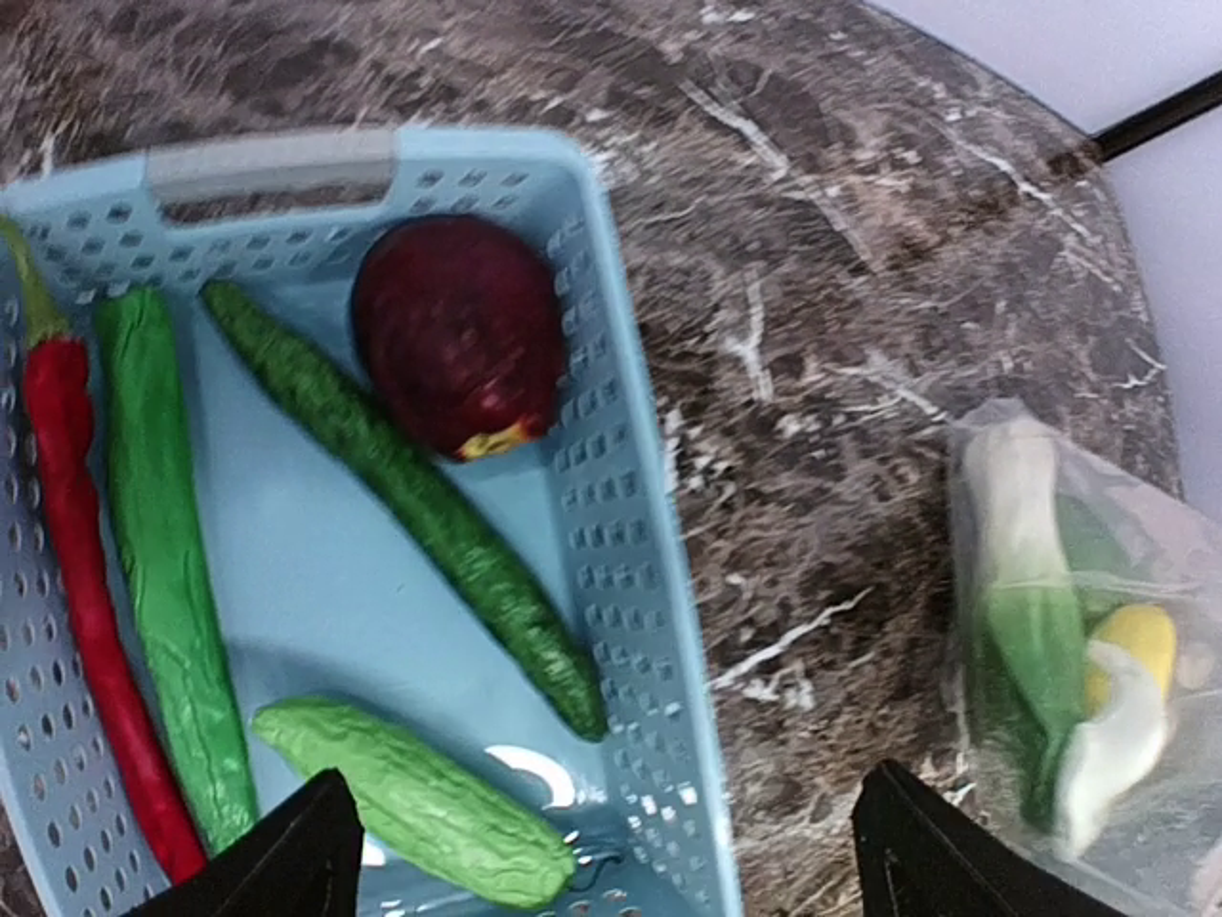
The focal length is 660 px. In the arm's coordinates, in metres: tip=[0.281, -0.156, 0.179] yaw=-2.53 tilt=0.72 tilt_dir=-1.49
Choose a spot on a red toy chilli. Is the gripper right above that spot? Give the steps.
Red toy chilli: at (58, 358)
Spot straight below the gripper: (440, 676)
Gap right in the image ≈ -0.136 m
Gap up in the image ≈ 0.098 m
Image right, in the arm's axes = (cos(yaw), sin(yaw)) = (cos(-2.53), sin(-2.53)) = (-0.819, -0.574)
Image up, in the arm's axes = (-sin(yaw), cos(yaw)) = (0.574, -0.819)
Move = gap right * image right + gap up * image up = -0.136 * (-0.819, -0.574) + 0.098 * (0.574, -0.819) = (0.168, -0.002) m
Target = tip + move = (0.281, -0.156) + (0.168, -0.002) = (0.449, -0.158) m
Length of the move = sqrt(0.168^2 + (-0.002)^2) = 0.168 m
Lined up (within 0.02 m)? 0.168 >= 0.02, so no
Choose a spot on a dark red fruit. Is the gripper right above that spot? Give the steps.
Dark red fruit: at (455, 310)
Spot straight below the gripper: (440, 676)
Gap right in the image ≈ -0.008 m (measured in the arm's xy plane; from this camera angle, the point appears right of the landing spot)
Gap up in the image ≈ 0.116 m
Image right, in the arm's axes = (cos(yaw), sin(yaw)) = (cos(-2.53), sin(-2.53)) = (-0.819, -0.574)
Image up, in the arm's axes = (-sin(yaw), cos(yaw)) = (0.574, -0.819)
Move = gap right * image right + gap up * image up = -0.008 * (-0.819, -0.574) + 0.116 * (0.574, -0.819) = (0.073, -0.090) m
Target = tip + move = (0.281, -0.156) + (0.073, -0.090) = (0.354, -0.246) m
Length of the move = sqrt(0.073^2 + (-0.090)^2) = 0.116 m
Lined up (within 0.02 m)? 0.116 >= 0.02, so no
